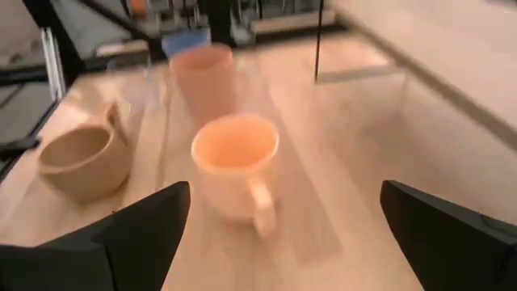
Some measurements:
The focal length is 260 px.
Query: Should the hand be moved left or right to match up with the mug at (94, 173)?
Result: left
Query: Project the fingertip-to-cup at (234, 149) vector onto the approach axis: how long is it? I need it in inches. Just the number.
Result: 7.2
Query: How far is it, along the gripper's heading, from the fingertips to the mug at (94, 173)? I need it in inches. Just the number.
Result: 6.8
Query: how far sideways is the cup at (234, 149) from the tool tip
I need it in inches. Just the number. Positive means right.
Result: -1.6
